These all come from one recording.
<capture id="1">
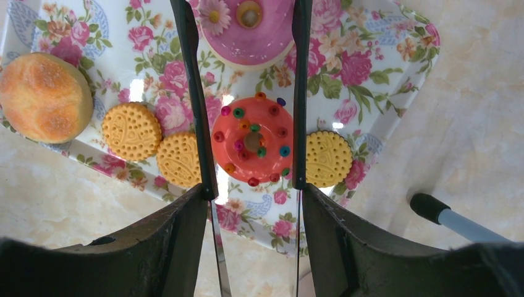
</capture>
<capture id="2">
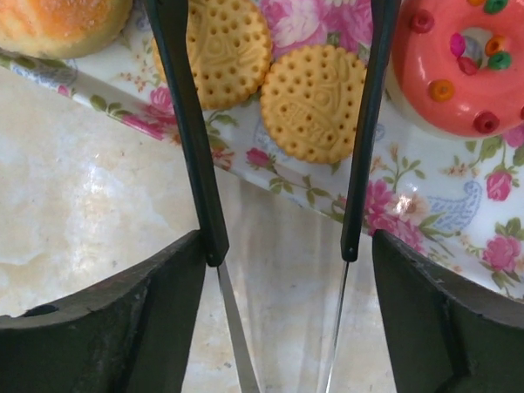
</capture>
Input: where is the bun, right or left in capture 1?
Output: Left.
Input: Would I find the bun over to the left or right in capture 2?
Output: Left.
